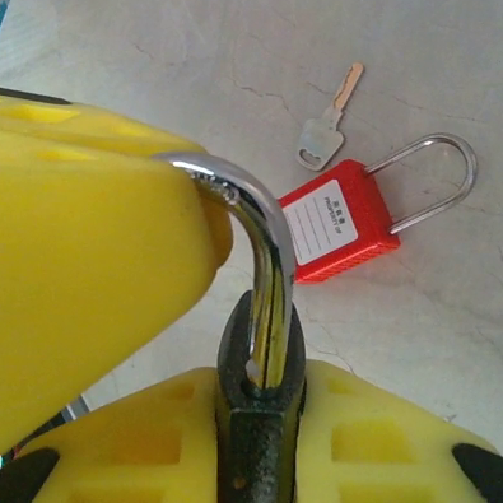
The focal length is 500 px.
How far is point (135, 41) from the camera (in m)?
0.343
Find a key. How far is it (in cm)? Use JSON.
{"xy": [320, 141], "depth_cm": 23.6}
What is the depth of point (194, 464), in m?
0.060
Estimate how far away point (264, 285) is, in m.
0.067
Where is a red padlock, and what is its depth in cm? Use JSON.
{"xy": [343, 227], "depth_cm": 20.2}
